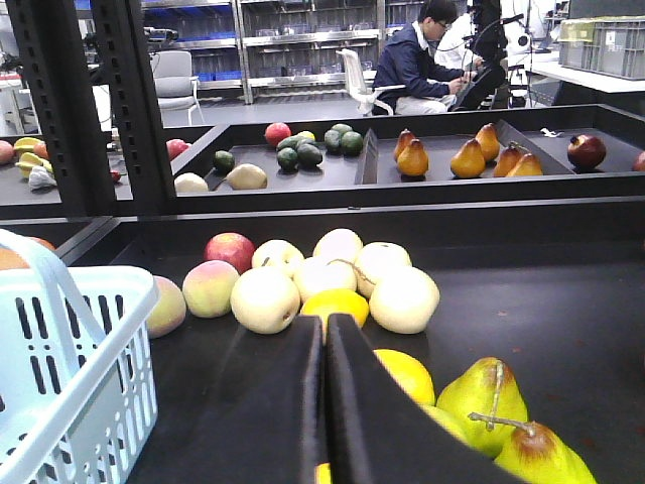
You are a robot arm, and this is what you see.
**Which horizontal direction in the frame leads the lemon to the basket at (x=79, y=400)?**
left

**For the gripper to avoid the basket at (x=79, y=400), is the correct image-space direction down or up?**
up

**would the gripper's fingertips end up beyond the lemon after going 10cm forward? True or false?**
false

